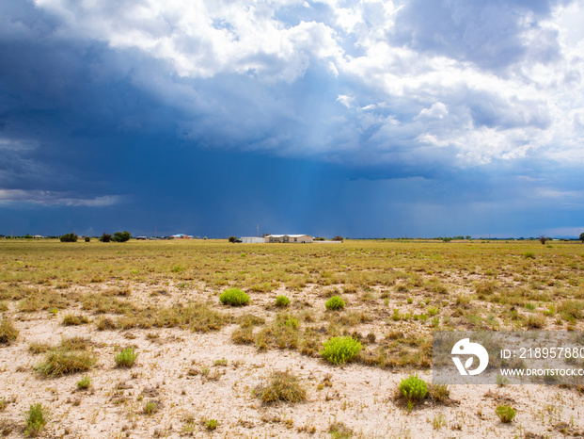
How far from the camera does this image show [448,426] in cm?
537

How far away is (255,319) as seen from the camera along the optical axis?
11.4 m

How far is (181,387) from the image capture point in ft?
21.5

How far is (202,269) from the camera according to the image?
2572 cm

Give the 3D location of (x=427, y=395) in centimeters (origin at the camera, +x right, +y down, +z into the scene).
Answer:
(260, 339, 629)

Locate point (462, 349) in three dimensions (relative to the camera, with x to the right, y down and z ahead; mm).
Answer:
(4516, 3455, 8691)

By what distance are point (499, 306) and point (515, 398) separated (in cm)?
850

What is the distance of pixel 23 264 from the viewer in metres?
27.2

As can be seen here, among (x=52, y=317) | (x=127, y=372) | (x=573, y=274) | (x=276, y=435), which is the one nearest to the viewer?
(x=276, y=435)

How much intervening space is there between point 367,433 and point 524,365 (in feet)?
16.6

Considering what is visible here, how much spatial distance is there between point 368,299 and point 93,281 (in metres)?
16.1

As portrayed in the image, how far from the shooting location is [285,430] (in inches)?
204

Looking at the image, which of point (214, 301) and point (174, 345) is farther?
point (214, 301)

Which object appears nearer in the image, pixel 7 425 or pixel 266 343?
pixel 7 425

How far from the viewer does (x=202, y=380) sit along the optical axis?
6.91 meters

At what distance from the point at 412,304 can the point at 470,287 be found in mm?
6096

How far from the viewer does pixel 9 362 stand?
7510mm

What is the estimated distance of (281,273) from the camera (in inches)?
928

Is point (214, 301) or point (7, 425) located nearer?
point (7, 425)

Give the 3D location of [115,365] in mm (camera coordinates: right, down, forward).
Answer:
(-4186, 3448, 7513)

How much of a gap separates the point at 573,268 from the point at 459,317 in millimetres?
20637

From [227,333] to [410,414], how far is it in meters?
6.14

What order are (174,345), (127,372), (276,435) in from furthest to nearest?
(174,345)
(127,372)
(276,435)
